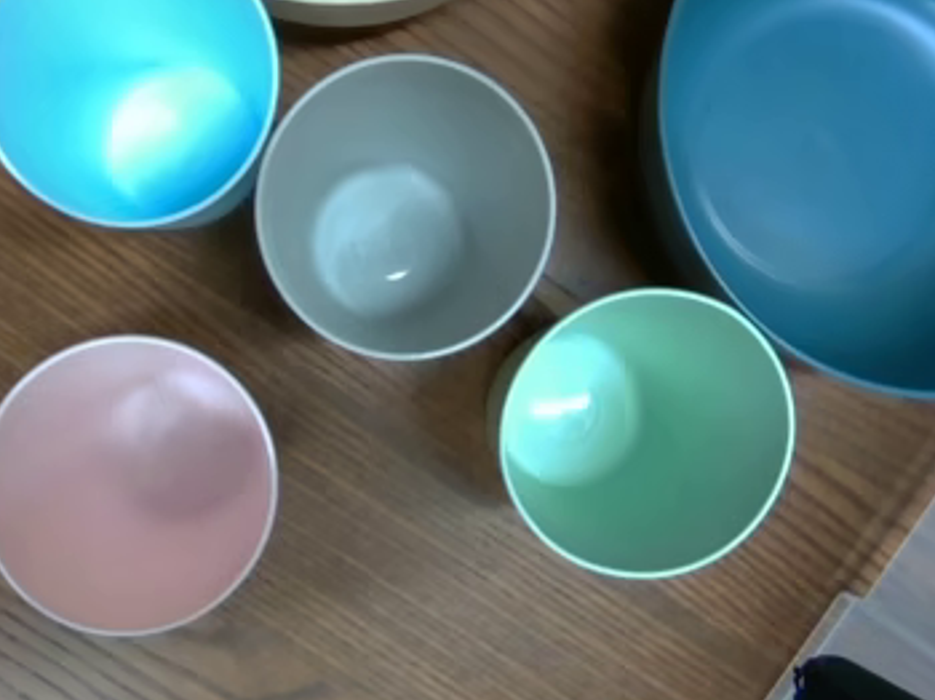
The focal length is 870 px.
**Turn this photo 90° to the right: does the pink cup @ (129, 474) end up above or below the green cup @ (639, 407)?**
above

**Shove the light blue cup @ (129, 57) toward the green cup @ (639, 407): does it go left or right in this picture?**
right

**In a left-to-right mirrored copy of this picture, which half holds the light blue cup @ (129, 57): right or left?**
right

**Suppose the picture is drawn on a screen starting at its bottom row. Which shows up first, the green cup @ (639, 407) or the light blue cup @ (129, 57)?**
the green cup

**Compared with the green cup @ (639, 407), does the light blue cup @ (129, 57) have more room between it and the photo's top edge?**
no

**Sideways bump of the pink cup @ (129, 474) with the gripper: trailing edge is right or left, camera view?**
right

